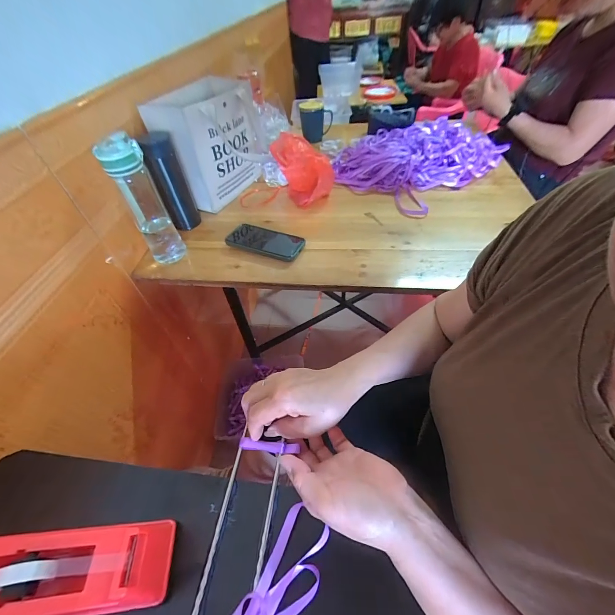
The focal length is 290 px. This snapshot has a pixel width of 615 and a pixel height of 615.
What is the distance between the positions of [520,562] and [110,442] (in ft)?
2.133

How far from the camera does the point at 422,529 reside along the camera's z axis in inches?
9.74

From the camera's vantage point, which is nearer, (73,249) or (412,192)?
(73,249)

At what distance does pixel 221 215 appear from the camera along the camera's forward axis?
0.747 meters

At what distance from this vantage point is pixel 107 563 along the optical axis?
0.231m

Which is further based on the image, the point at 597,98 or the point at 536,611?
the point at 597,98

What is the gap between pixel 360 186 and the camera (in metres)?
0.770

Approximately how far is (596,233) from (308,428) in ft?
0.934

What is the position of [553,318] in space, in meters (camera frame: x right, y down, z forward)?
(0.178, 0.008, 0.212)

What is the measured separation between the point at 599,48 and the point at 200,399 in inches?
67.78

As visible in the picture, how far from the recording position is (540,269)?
230mm

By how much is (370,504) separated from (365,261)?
428mm

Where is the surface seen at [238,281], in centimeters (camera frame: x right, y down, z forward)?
(-13.6, -5.2, 57.7)

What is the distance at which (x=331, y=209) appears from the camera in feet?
2.352

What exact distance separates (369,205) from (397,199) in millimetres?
76

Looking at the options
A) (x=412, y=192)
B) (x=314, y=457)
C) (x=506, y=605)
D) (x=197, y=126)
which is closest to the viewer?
(x=506, y=605)

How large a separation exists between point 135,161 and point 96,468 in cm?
45.5

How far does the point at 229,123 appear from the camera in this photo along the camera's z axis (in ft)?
2.234

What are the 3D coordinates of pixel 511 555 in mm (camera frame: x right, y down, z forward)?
(156, 189, 223)

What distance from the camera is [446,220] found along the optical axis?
2.167 feet

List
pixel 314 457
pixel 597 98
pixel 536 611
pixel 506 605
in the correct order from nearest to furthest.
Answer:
pixel 536 611 → pixel 506 605 → pixel 314 457 → pixel 597 98

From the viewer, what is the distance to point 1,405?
384 millimetres

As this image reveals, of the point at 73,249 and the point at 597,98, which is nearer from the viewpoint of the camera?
the point at 73,249
